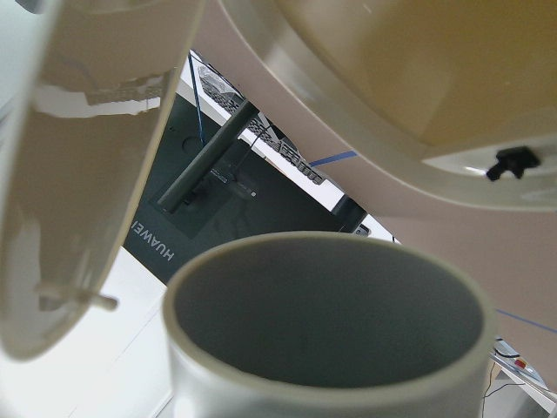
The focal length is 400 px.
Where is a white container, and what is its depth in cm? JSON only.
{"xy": [291, 324], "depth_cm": 14.4}
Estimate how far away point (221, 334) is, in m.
0.13
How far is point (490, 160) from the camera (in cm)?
12.8
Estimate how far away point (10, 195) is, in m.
0.11
